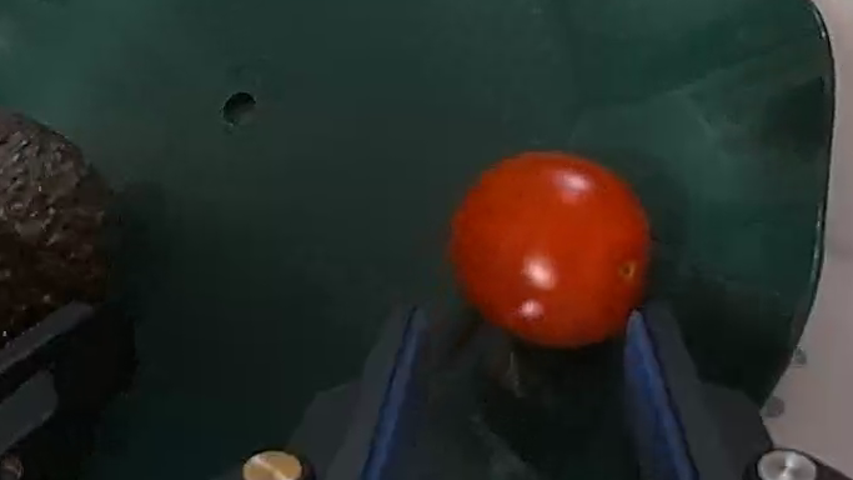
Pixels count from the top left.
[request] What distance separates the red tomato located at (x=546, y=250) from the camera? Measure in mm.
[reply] 123 mm.
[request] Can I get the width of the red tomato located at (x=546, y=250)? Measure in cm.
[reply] 3 cm.
